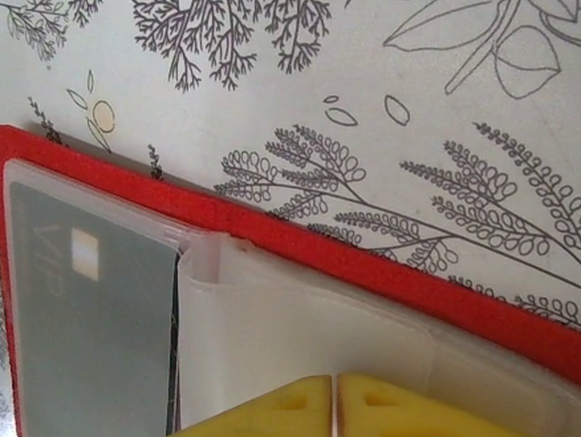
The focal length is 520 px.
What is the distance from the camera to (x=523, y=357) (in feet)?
0.259

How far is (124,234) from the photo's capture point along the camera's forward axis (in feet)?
0.376

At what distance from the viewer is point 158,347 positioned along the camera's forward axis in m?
0.119

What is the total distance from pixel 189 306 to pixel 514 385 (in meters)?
0.063

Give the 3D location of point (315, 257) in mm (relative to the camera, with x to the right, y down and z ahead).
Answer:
(5, 7, 96)

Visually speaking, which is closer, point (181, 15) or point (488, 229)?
point (488, 229)

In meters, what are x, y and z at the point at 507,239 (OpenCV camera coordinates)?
(0.034, 0.003, 0.078)

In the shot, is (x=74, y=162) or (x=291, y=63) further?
(x=74, y=162)

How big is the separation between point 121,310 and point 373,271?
6.3 cm

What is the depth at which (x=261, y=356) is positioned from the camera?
104mm

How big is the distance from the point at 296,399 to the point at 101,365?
71mm

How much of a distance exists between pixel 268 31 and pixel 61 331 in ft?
0.315

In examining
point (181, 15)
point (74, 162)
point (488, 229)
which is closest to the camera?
point (488, 229)

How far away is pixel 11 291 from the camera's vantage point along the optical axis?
14.9 cm

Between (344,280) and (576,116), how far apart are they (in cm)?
4.7

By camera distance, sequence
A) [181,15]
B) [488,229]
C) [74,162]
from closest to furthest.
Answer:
[488,229] → [181,15] → [74,162]

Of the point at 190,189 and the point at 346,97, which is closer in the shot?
the point at 346,97

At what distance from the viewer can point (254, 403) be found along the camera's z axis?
8.0 centimetres

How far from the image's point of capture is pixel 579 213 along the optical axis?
0.234ft

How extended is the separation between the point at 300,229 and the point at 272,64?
1.21 inches

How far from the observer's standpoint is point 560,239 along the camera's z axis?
74 mm

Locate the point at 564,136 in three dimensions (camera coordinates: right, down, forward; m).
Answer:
(0.039, -0.012, 0.070)

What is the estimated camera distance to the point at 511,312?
0.079m
